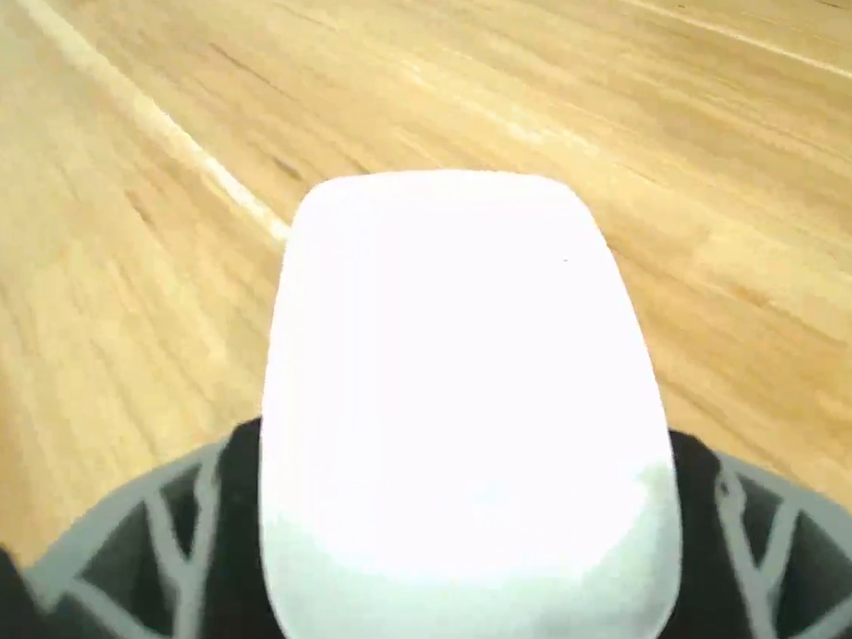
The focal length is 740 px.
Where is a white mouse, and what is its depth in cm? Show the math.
Position in the image: (467, 465)
Endpoints: (260, 451), (666, 430)
Size in the image = √((666 − 260)² + (451 − 430)²) = 407 px
Real size ≈ 5.9 cm
Distance from the camera = focal length × real size / size in the image = 740 × 5.9 / 407 = 10.7 cm
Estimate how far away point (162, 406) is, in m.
0.131
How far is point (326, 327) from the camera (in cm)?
11.7
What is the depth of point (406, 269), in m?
0.127
